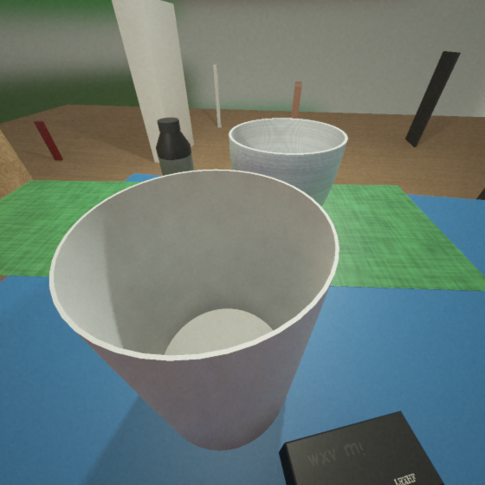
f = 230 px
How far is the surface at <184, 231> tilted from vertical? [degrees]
~0 deg
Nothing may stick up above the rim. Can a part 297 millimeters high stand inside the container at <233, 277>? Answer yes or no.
No
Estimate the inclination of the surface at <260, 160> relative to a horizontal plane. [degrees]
~90 deg
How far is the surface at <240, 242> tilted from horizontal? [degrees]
~90 deg
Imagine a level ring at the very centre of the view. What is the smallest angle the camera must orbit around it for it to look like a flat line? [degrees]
~41 deg
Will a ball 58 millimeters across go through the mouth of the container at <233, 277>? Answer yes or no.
Yes
